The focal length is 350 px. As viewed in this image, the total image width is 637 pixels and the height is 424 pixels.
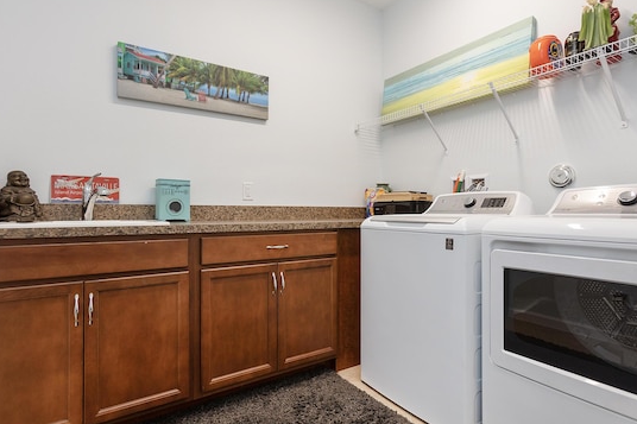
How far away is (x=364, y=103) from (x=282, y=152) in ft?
2.92

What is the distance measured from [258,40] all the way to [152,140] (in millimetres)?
987

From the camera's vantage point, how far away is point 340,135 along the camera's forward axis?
276 cm

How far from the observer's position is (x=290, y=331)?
193 cm

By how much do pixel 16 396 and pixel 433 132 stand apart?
100 inches

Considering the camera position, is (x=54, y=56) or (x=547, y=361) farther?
(x=54, y=56)

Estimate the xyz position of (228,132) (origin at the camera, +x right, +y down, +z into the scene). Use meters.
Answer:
(-0.57, -0.52, 2.29)

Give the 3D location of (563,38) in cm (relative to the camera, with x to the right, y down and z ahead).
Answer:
(127, -90, 173)

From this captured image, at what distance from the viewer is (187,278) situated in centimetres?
166

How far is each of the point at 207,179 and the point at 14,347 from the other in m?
1.18

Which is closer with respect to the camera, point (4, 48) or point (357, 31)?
point (4, 48)

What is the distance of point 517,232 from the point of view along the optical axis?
50.3 inches

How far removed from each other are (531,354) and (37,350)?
183 cm

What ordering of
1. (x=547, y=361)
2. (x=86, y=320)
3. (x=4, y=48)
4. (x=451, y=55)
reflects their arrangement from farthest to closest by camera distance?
(x=451, y=55)
(x=4, y=48)
(x=86, y=320)
(x=547, y=361)

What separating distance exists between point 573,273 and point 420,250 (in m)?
0.62

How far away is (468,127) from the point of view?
2.23 metres

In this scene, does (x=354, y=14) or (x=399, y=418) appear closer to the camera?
(x=399, y=418)

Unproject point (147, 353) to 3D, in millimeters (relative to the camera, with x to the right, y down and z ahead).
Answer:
(-733, 609, 1577)

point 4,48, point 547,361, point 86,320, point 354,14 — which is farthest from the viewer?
point 354,14

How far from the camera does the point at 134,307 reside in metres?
1.55

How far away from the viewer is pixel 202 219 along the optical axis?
7.17 ft

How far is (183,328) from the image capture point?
1.65m

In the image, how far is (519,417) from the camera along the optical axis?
129 cm
